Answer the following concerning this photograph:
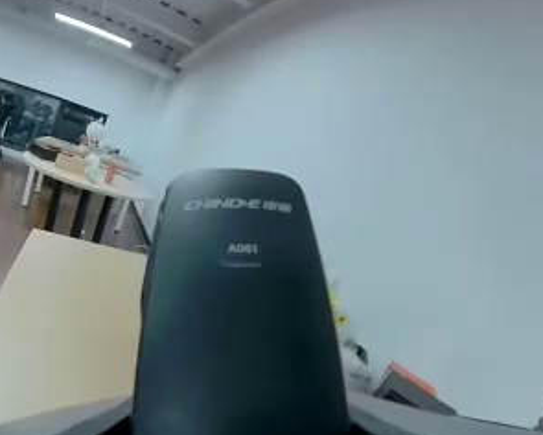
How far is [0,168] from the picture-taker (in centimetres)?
300.5

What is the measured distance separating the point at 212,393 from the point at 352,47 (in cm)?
173.1

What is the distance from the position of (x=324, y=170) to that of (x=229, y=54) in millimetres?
2318

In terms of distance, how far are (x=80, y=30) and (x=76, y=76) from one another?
30.66 inches

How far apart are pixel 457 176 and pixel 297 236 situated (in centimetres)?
95.7

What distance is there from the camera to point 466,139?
0.850 m

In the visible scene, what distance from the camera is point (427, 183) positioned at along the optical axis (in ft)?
2.998

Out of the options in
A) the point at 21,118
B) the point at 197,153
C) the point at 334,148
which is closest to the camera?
the point at 334,148

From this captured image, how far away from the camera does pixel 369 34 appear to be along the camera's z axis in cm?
135.1

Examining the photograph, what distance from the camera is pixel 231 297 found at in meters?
0.084

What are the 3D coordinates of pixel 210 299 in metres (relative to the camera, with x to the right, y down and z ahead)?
(-0.019, 0.026, 0.084)

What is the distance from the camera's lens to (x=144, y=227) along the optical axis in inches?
133.93

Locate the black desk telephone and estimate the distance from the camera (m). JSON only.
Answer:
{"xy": [236, 334], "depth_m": 0.078}

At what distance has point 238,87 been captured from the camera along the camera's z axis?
2.383 meters

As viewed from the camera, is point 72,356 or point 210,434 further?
point 72,356

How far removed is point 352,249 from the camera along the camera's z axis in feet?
3.448

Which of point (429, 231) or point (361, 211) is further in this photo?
point (361, 211)

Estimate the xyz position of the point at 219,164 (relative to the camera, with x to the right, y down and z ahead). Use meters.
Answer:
(-0.400, -0.422, 2.180)
